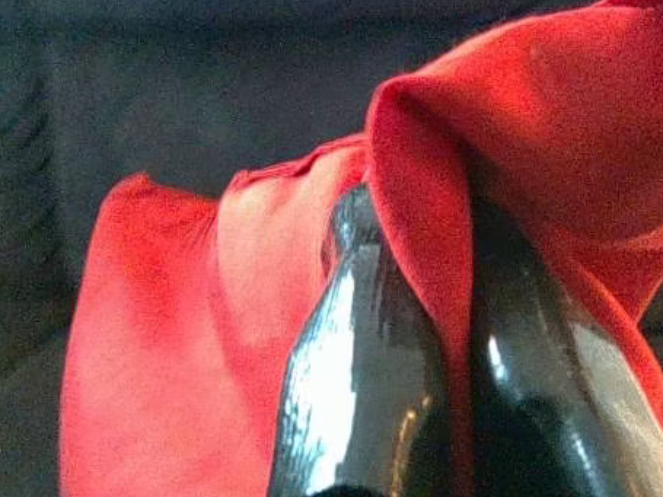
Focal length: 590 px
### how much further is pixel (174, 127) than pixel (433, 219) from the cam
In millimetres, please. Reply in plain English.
The distance from the camera to pixel (174, 127) exceeds that to pixel (433, 219) by 437 millimeters.

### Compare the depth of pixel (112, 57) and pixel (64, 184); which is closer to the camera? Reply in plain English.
Of the two, pixel (112, 57) and pixel (64, 184), the one nearest the camera is pixel (112, 57).

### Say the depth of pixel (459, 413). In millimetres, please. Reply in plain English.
Looking through the camera, pixel (459, 413) is about 61 millimeters away.

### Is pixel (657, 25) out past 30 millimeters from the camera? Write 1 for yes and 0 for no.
1

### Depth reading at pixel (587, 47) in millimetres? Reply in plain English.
In this image, the depth of pixel (587, 47) is roughly 67 millimeters.

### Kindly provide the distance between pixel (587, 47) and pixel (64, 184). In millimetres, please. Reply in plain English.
From pixel (587, 47) to pixel (64, 184) it is 621 millimeters.

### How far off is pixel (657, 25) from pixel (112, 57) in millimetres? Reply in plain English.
In the real scene, pixel (112, 57) and pixel (657, 25) are separated by 533 millimeters, point to point.

